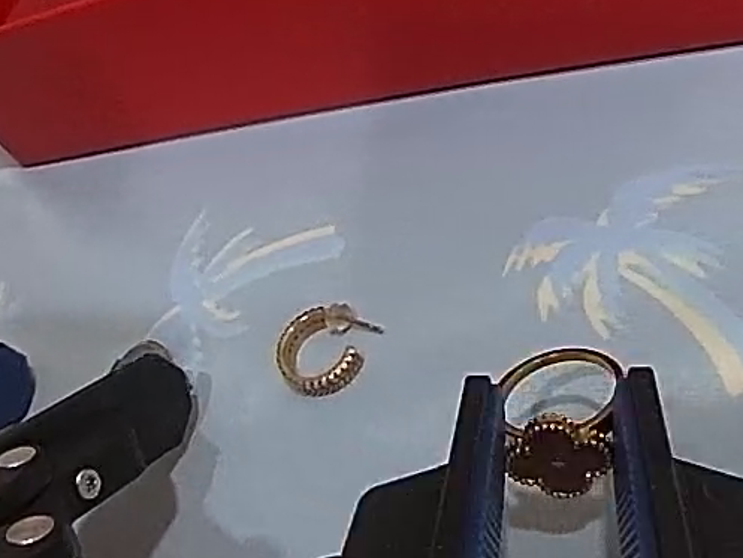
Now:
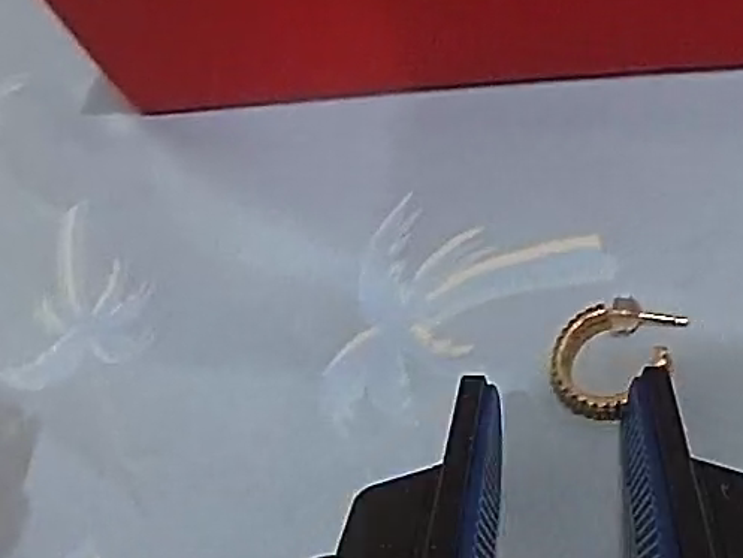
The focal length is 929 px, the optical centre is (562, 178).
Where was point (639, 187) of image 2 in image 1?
[365, 187]
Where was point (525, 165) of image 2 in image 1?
[289, 179]
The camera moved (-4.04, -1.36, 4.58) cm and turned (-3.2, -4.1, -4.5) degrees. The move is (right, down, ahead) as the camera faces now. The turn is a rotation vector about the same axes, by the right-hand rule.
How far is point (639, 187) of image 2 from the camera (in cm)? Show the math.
In image 1: (365, 187)
Lens distortion: small
Corrected for the turn = (365, 187) rotated by (3.2, 4.1, 4.5) degrees = (435, 123)
Shift in x = 435 - 639 = -204 px
Pixels from centre = 435 - 562 = -127 px
Depth = (focal length × move right - pixels from centre × move ahead) / shift = (929 × (-4.04) - (-127) × 4.58) / (-204) = (-3753.16 - (-581.66)) / (-204) = -3171.5 / (-204) = 15.5 cm
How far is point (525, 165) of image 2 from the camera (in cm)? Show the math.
In image 1: (289, 179)
Lens distortion: too large to triangulate
Depth by eye ≈ 16.4 cm
